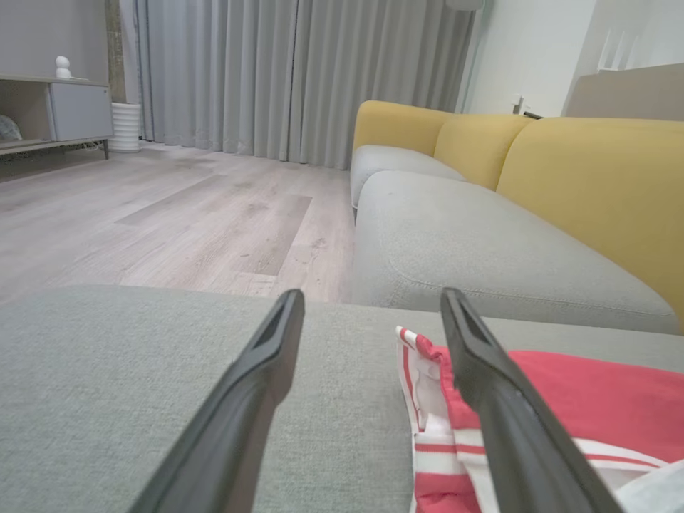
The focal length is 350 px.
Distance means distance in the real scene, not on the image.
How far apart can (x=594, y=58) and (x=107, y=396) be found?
2.06 meters

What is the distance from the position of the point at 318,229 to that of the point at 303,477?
1574mm

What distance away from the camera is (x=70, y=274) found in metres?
1.06

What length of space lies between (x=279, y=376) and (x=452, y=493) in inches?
5.27

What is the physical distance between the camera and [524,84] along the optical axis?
199.2 centimetres

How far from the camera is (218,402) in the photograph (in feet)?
0.22

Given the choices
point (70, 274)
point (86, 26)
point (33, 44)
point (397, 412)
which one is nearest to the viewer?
point (397, 412)

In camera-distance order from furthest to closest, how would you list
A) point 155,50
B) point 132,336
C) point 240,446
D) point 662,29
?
point 155,50 > point 662,29 > point 132,336 > point 240,446

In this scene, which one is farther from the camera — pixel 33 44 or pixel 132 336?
pixel 33 44

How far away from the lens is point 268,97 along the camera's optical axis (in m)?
3.33

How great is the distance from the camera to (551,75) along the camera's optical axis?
1.71 metres

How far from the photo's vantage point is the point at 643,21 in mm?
1419

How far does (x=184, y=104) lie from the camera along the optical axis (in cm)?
335.0

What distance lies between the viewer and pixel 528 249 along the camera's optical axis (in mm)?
644

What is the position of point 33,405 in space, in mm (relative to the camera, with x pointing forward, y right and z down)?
(208, -183, 88)

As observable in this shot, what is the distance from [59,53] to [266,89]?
1501 mm

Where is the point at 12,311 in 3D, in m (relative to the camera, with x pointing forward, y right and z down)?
(0.311, -0.287, 0.048)

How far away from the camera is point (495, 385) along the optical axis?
6.8cm

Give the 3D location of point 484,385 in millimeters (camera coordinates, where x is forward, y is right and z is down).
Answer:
(72, 31, 28)

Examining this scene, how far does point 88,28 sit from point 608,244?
348.4 centimetres

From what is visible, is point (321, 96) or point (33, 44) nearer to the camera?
point (33, 44)

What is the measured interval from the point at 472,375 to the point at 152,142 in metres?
4.00

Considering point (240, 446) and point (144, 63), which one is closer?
point (240, 446)
